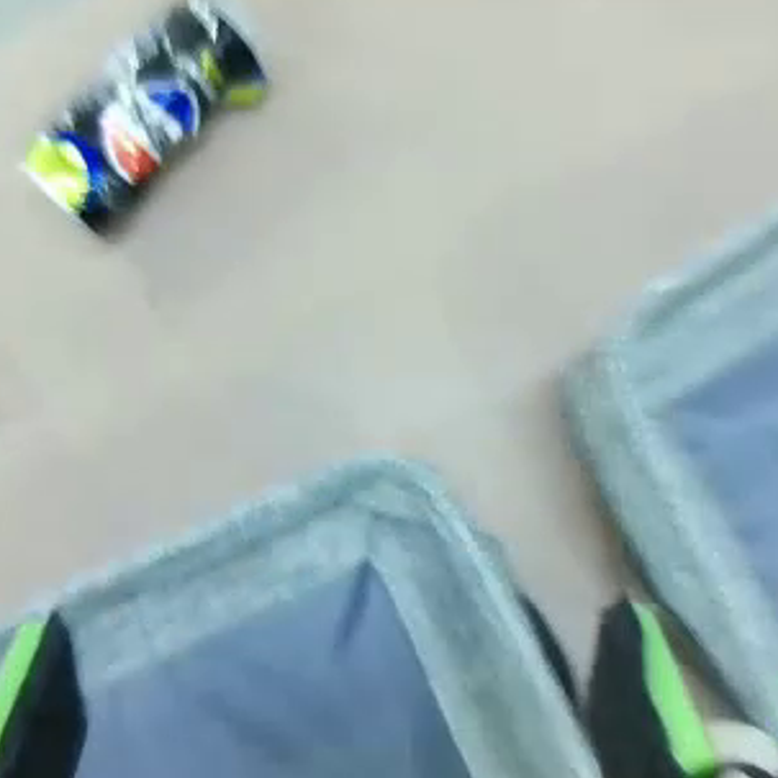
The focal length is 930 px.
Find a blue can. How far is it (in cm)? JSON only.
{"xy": [145, 121], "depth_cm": 37.6}
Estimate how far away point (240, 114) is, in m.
0.417
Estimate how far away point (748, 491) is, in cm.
34.4
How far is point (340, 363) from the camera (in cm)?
39.1
